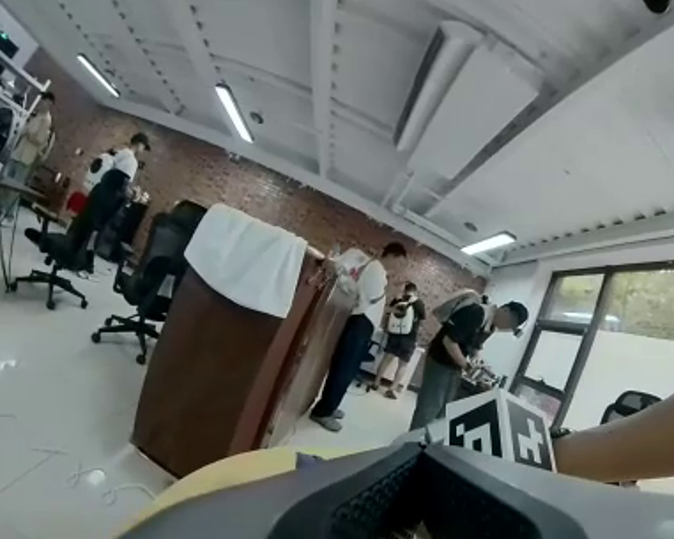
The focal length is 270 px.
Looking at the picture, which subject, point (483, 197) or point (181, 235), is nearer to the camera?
point (181, 235)

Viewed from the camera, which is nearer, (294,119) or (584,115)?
(584,115)

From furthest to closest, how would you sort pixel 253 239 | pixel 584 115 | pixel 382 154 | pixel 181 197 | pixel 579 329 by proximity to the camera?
pixel 181 197
pixel 382 154
pixel 579 329
pixel 584 115
pixel 253 239

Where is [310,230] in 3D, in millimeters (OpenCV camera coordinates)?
(-421, -611, 4347)

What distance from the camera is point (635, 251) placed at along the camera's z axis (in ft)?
5.314

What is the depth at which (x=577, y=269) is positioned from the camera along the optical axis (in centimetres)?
257.3

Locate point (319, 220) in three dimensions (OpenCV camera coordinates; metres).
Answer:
(-0.289, -0.785, 4.378)

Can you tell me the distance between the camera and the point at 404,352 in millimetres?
2935

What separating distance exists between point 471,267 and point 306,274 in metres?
4.088

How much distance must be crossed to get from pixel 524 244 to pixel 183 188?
5.526 metres

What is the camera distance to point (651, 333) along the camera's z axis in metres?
1.293

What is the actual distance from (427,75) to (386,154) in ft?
5.554

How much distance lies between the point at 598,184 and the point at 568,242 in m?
1.089

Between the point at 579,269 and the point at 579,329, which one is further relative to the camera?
the point at 579,269

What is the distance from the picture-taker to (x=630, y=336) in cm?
150.3

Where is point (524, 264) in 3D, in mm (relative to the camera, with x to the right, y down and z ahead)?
(2809, -176, 3417)

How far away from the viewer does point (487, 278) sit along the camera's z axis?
13.841 ft

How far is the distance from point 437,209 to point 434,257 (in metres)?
0.951

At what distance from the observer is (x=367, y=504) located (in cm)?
5.8

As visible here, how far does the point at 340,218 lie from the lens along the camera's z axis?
14.403ft

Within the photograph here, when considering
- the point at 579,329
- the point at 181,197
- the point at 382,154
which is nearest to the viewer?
the point at 579,329

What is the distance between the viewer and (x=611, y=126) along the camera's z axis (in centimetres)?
118.6

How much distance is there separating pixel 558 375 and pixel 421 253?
2.794m
